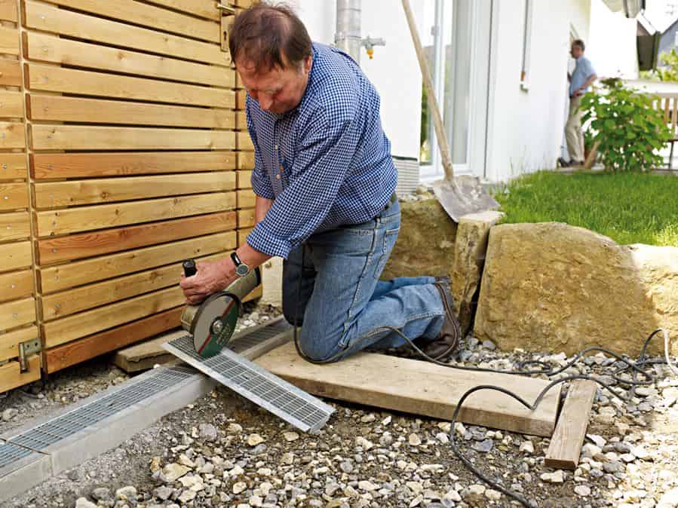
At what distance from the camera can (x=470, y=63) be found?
6.96 metres

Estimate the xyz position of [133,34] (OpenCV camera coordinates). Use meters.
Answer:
(-0.83, -0.89, 2.68)

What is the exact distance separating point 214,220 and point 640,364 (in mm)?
2090

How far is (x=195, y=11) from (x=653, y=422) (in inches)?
101

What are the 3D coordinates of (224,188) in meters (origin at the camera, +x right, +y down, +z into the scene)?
(-0.58, -0.33, 3.34)

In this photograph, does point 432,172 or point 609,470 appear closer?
point 609,470

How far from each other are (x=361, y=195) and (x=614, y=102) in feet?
20.7

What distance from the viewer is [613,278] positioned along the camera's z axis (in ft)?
9.96

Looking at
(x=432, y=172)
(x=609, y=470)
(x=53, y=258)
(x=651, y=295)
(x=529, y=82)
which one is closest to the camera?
(x=609, y=470)

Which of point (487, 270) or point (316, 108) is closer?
point (316, 108)

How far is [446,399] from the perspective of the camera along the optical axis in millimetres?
2404

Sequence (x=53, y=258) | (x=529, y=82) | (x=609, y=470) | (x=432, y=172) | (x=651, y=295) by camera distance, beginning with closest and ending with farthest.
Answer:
1. (x=609, y=470)
2. (x=53, y=258)
3. (x=651, y=295)
4. (x=432, y=172)
5. (x=529, y=82)

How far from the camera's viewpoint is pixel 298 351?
9.31ft

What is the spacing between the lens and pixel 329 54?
2.47 meters

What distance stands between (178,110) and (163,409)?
1.36 m

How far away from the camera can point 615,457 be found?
2.13m

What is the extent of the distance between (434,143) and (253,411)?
435cm

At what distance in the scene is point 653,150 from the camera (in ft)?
25.9

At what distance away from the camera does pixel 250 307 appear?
3.74 meters

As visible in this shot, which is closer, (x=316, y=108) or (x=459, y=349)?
(x=316, y=108)

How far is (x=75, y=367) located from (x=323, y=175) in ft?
4.58

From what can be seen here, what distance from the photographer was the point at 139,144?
2778 millimetres

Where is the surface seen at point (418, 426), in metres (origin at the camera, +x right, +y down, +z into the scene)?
(0.29, 0.63, 2.40)
